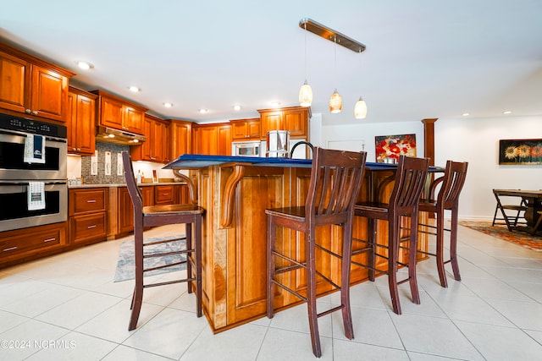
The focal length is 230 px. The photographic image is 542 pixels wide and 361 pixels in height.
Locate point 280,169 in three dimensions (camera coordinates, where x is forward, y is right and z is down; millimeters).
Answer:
(1534, 66, -75)

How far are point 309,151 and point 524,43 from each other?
9.83 feet

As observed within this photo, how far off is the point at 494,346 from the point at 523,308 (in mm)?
690

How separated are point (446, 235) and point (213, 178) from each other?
3998 millimetres

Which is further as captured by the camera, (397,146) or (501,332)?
(397,146)

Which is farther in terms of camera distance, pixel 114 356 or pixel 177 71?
pixel 177 71

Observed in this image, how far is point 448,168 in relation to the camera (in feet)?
6.23

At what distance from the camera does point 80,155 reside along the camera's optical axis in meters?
3.43

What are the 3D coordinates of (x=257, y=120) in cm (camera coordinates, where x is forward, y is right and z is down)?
(485, -30, -129)

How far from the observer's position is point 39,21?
209cm

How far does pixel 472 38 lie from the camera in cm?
230

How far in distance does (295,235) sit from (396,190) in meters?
0.75

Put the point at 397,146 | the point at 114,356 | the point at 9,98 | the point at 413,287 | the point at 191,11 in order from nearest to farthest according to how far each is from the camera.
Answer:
the point at 114,356 → the point at 413,287 → the point at 191,11 → the point at 9,98 → the point at 397,146

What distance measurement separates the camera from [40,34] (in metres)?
2.27

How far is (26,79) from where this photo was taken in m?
2.51

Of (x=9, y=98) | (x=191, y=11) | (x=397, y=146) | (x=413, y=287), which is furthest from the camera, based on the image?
(x=397, y=146)

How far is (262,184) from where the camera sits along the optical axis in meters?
1.50

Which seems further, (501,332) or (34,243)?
(34,243)

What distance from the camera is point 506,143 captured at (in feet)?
16.9

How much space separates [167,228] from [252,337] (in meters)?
3.55

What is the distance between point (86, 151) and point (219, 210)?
3.24 m

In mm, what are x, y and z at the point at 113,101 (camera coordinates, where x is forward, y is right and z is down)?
(3754, -2612, -1310)

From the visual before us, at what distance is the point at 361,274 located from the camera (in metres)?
2.02
